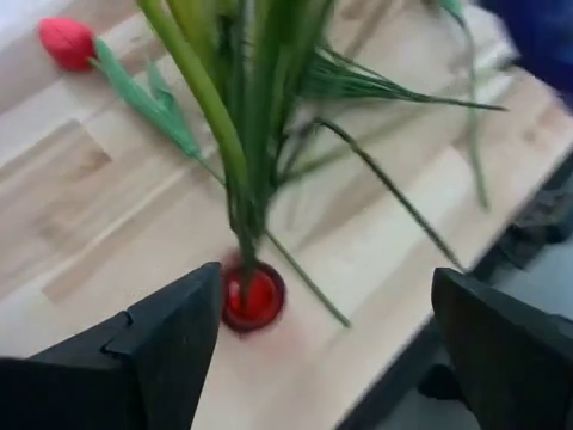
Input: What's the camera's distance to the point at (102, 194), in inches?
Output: about 11.8in
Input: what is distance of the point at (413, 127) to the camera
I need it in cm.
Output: about 36.6cm
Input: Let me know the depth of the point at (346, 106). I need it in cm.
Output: about 35.4cm
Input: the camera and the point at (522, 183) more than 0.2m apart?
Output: yes
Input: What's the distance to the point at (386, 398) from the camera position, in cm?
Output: about 32.0cm
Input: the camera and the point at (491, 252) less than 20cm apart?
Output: no
